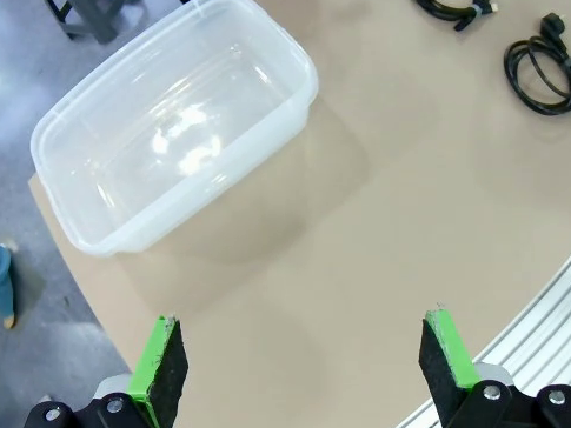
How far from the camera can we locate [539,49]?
1.714ft

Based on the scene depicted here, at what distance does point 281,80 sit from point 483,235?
0.32 m

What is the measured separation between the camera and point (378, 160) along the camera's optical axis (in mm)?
524

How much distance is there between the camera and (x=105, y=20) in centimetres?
166.6

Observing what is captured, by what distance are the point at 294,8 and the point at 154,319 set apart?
490 mm

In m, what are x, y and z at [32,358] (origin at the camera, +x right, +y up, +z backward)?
(-1.043, -0.587, -1.470)

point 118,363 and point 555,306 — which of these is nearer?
point 555,306

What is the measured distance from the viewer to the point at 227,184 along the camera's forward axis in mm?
523

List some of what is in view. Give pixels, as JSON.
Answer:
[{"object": "chunky power plug", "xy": [544, 67]}, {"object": "clear plastic bin", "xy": [181, 133]}]

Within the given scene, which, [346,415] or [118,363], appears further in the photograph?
[118,363]

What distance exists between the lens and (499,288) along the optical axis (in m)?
0.47

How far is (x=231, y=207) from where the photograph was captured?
0.54m

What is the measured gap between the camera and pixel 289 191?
1.744 ft

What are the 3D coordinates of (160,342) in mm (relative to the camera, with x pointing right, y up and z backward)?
(-38, -39, -123)

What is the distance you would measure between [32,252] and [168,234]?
54.71 inches

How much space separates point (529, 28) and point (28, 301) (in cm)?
186.7

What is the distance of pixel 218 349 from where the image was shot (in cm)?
49.6

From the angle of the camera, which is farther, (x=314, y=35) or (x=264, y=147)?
(x=314, y=35)
